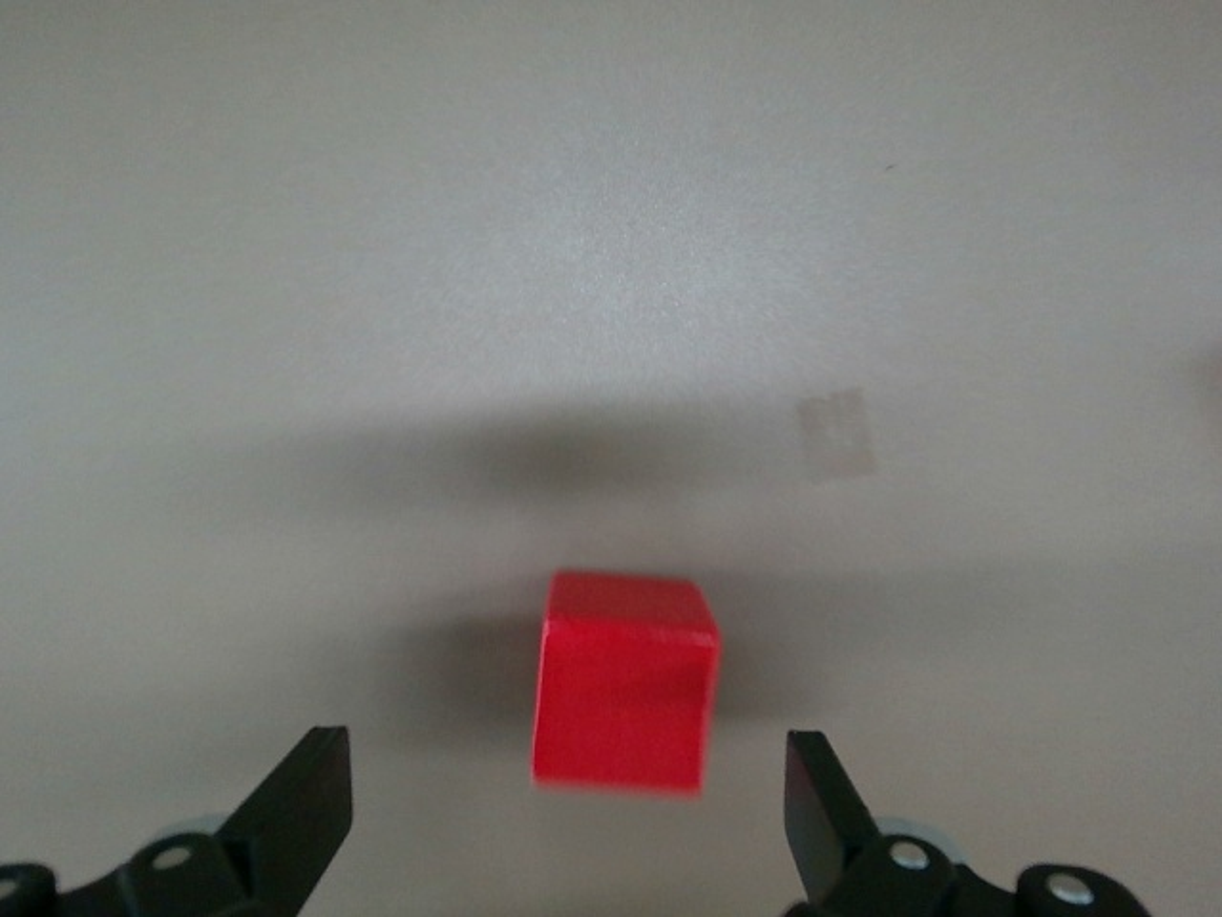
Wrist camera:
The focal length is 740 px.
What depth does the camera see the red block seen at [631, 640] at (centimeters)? 20.2 cm
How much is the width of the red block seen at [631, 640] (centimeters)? 4.9 cm
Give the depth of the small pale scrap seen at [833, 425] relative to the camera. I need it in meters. 0.250 m
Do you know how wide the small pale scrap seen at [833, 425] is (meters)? 0.022 m
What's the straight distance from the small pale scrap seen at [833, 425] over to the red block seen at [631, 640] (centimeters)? 10.5 cm
